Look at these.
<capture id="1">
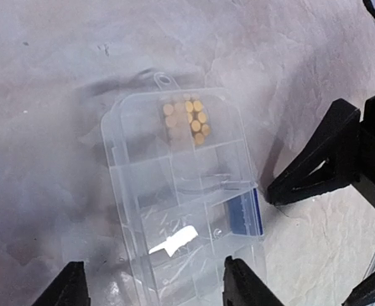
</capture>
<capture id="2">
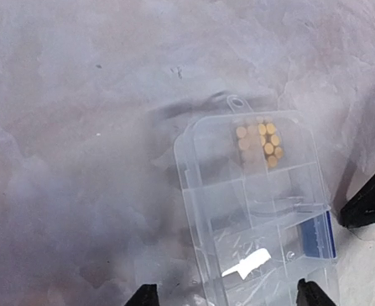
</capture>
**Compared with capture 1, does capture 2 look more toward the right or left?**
Left

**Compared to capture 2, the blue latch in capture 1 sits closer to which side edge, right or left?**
Left

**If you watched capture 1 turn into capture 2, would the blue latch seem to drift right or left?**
Right

